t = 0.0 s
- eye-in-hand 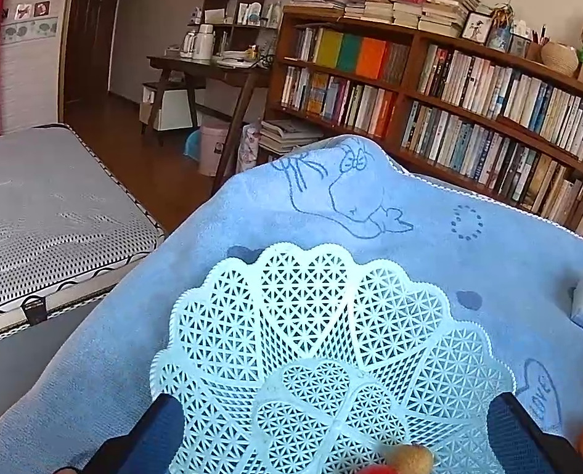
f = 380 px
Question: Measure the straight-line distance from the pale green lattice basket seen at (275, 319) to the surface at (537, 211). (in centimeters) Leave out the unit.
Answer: 128.3

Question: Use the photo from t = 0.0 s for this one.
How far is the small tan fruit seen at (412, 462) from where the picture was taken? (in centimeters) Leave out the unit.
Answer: 17.6

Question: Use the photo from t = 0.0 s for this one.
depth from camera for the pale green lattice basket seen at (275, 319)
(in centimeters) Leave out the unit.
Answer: 24.3

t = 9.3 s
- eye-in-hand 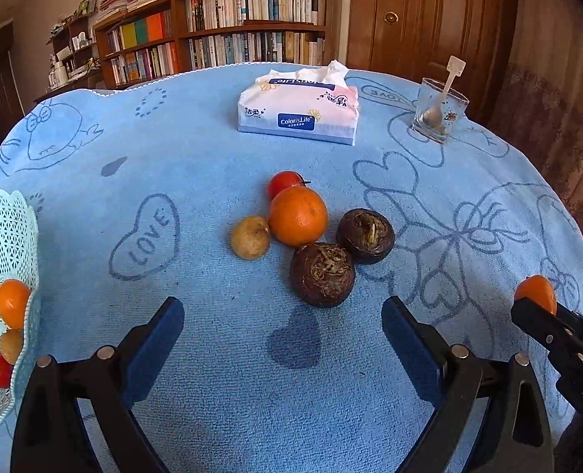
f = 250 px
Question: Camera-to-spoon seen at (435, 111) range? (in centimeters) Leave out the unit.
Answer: 25.8

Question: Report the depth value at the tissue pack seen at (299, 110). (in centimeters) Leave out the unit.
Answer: 22.9

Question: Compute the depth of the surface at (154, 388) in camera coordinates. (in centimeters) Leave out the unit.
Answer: 10.4

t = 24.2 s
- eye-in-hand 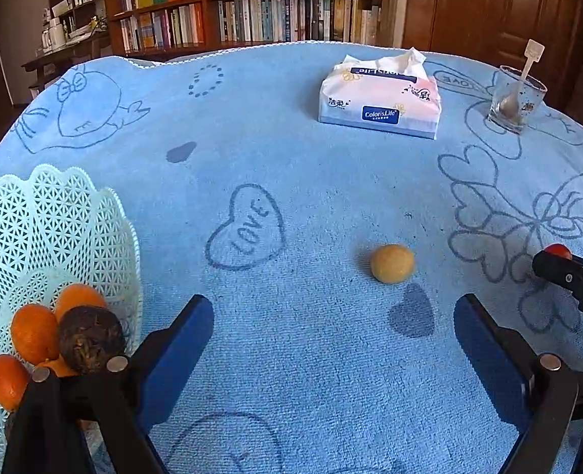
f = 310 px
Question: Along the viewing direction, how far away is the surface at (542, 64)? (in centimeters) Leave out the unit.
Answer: 85.2

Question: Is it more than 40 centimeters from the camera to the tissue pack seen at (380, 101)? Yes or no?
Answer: no

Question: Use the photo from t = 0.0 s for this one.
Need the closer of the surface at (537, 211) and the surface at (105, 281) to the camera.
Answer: surface at (105, 281)

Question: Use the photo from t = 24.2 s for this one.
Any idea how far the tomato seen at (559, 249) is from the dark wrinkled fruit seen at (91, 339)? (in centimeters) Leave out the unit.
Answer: 29.4

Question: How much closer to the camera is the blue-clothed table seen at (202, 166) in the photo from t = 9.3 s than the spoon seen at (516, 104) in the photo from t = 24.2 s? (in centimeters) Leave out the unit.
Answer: 7.0

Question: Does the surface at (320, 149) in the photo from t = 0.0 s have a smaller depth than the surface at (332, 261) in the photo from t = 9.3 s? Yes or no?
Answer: no

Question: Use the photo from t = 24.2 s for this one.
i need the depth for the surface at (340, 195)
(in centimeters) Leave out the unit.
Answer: 24.5

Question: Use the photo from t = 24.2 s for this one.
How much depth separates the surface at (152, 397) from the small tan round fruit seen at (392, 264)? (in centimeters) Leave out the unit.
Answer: 11.3

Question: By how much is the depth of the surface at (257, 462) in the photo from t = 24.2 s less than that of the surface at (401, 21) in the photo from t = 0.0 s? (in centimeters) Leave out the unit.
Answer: 119.6

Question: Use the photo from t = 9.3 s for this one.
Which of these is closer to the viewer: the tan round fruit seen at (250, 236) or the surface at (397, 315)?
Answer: surface at (397, 315)

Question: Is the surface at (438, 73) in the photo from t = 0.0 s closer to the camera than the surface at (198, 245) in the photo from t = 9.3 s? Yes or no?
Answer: no

